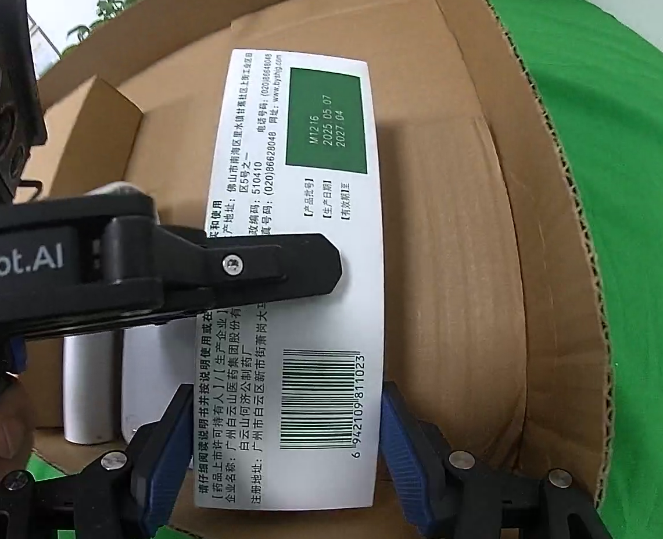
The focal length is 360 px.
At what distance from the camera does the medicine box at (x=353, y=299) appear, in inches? about 4.5 inches
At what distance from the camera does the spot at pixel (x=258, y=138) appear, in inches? about 4.7 inches
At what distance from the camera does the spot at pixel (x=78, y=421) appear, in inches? about 5.7 inches
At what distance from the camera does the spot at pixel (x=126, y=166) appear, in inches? about 9.3 inches
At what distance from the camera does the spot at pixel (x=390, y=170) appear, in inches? about 6.5 inches
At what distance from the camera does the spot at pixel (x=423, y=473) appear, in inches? about 2.8 inches
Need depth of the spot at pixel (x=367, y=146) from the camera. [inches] about 5.0 inches
